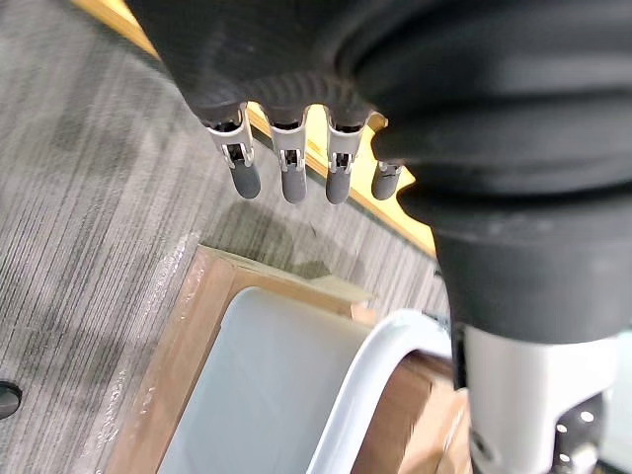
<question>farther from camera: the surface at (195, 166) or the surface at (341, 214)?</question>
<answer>surface at (341, 214)</answer>
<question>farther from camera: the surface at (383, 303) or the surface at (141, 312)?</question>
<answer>surface at (383, 303)</answer>
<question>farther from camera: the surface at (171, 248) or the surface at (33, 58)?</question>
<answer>surface at (171, 248)</answer>
